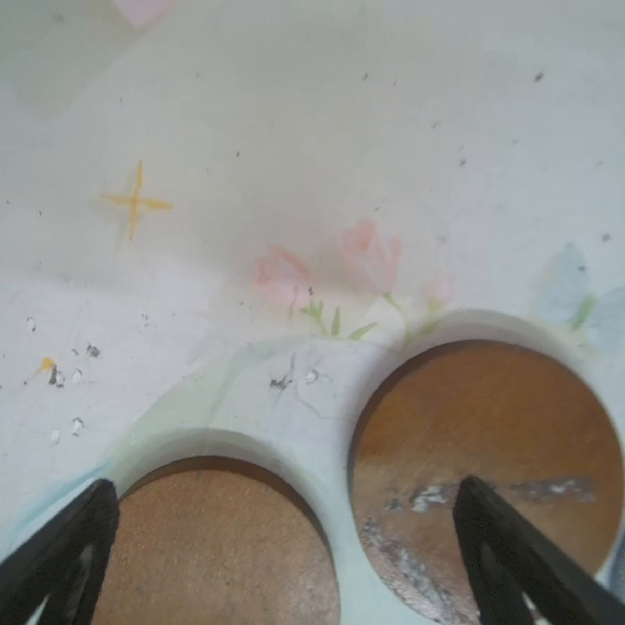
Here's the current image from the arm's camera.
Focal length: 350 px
Determine whether the brown disc at (483, 409) is positioned to the right of the gripper in the frame. Answer: Yes
Estimate the camera's range to the brown disc at (483, 409). A rough figure will do. Answer: 0.14 m
